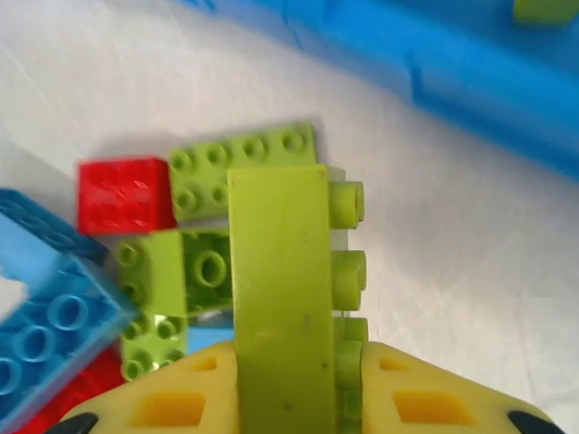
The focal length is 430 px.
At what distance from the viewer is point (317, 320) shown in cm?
7.6

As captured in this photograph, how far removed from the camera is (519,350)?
6.28 inches

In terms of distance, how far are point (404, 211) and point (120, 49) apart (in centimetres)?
15.2

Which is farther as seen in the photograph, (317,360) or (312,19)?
(312,19)

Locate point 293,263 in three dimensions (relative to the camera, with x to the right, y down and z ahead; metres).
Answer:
(0.001, 0.008, 0.077)

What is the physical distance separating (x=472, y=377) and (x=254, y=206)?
13.0 centimetres

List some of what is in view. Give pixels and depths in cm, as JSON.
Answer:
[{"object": "tray wall", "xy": [472, 63], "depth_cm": 11.4}, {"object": "lime green brick", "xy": [282, 302], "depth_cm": 7.7}]

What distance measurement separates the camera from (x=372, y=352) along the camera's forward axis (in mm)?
84

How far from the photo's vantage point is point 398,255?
17.0 centimetres

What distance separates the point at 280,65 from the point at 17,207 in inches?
5.26

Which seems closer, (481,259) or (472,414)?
(472,414)

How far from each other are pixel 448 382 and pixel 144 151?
0.167 m

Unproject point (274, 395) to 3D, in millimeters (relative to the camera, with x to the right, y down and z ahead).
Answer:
(-3, 32, 78)

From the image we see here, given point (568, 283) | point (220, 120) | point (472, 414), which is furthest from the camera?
point (220, 120)

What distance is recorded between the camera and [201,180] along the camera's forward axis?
0.180m

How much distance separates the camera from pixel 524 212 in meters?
0.160

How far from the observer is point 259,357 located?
80 millimetres

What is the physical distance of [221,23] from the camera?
191mm
